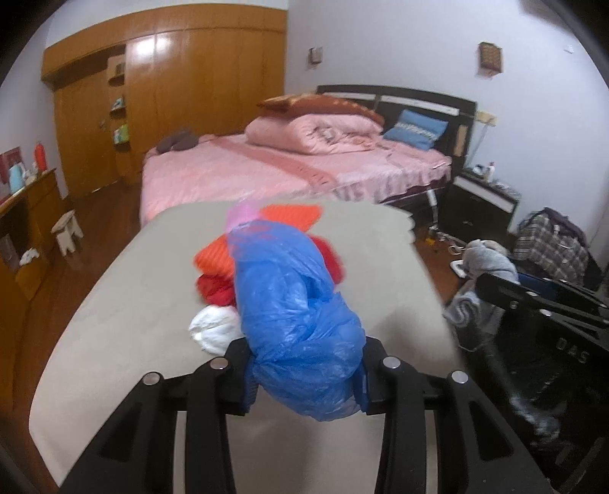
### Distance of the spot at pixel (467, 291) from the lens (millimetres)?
129 mm

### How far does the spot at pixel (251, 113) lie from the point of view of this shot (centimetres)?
280.2 cm

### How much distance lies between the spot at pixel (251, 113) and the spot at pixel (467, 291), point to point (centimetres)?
351.1 cm

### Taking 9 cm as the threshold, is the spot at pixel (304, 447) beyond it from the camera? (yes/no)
Yes

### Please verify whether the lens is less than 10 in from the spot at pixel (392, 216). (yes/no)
No

